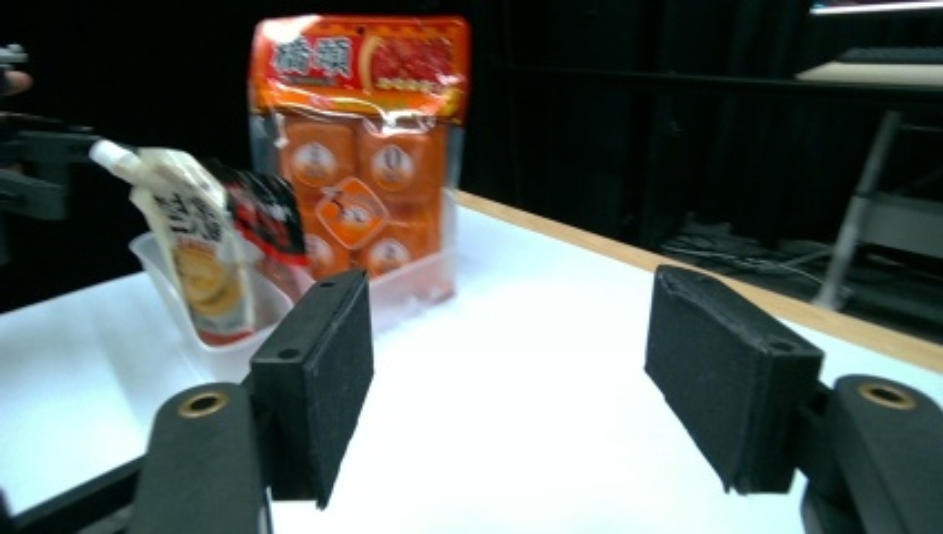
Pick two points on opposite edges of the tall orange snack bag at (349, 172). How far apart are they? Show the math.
Actual span ≈ 15.6 cm
Endpoints: (276, 172), (457, 172)
Span in pixels = 457 - 276 = 181 px
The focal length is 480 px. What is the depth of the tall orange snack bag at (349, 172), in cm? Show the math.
Distance from the camera = focal length * actual span / span in pixels = 480 * 15.6 / 181 = 41.4 cm
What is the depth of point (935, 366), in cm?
34.5
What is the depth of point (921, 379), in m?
0.320
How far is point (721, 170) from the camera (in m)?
2.064
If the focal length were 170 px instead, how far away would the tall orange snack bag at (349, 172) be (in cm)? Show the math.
Distance from the camera = focal length * actual span / span in pixels = 170 * 15.6 / 181 = 14.7 cm
